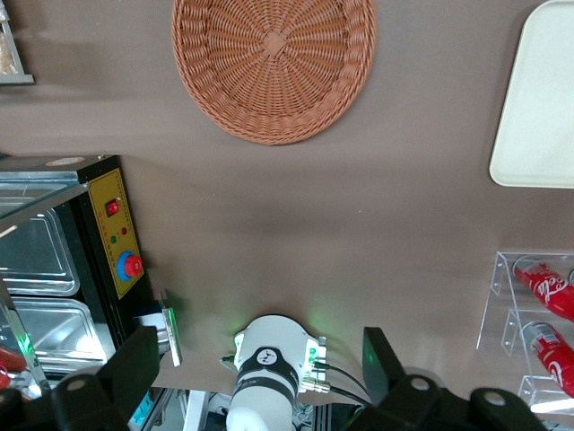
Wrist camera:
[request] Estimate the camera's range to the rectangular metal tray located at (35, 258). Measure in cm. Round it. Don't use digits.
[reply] Sixty-five centimetres
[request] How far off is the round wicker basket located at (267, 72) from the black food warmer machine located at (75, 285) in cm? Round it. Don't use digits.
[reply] Fifty-two centimetres
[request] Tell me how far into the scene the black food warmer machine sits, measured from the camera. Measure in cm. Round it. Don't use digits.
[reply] Sixty-five centimetres
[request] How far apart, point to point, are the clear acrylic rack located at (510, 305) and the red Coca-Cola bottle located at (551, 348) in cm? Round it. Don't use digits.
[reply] Fourteen centimetres
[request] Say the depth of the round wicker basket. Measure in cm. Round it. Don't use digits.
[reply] Fifty-five centimetres
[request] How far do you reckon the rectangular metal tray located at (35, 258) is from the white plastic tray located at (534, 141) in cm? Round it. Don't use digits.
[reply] Ninety centimetres
